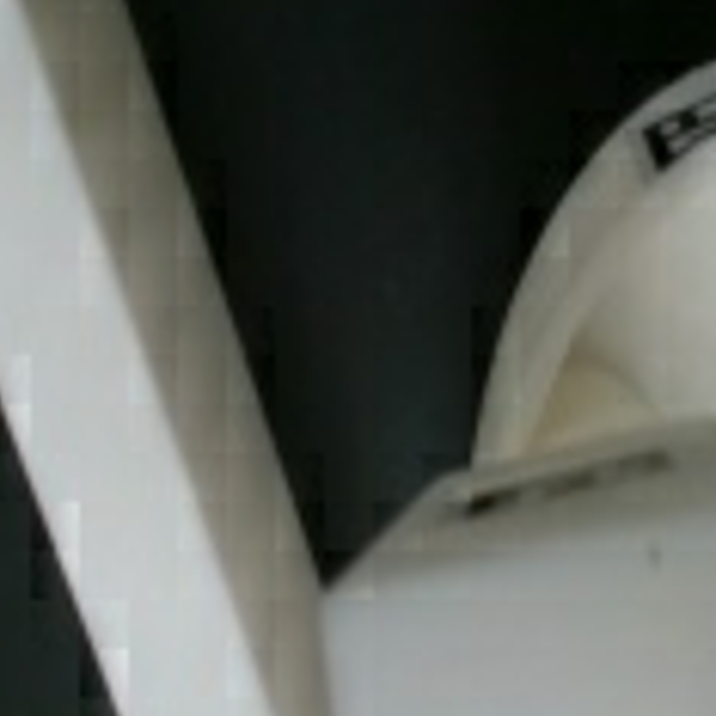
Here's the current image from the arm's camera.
Which is at a greater distance from the camera, the point at (x=639, y=547) or the point at (x=52, y=21)? point at (x=52, y=21)
Quick check: how far is the point at (x=52, y=21) from the point at (x=639, y=547), in centimetres? Leave out the unit. 10.2
How far from the camera would you say the point at (x=229, y=663) is, in centimetres? Leave out the unit. 14.3
Tell me the distance from the camera to the point at (x=315, y=52). Use centimetres. Leave out the unit. 15.6
Range to the point at (x=400, y=345), in centimetres? Leave out the unit. 16.2
How far into the scene is the point at (x=88, y=566), counting from the camera, in centimetres? Leave out the unit. 14.3
What is the depth value of the point at (x=149, y=633), in centimetres? Leave out the unit. 14.4
how far away is the point at (x=315, y=52) from the point at (x=400, y=345)
Use centimetres. Leave out the unit. 3.0
